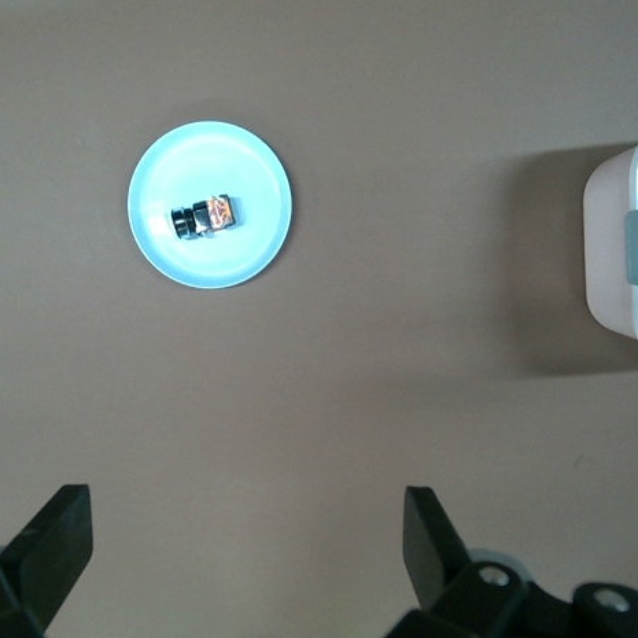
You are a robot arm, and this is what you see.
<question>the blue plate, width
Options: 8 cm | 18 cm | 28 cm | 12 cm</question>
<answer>18 cm</answer>
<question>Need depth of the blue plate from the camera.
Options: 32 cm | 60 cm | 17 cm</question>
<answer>60 cm</answer>
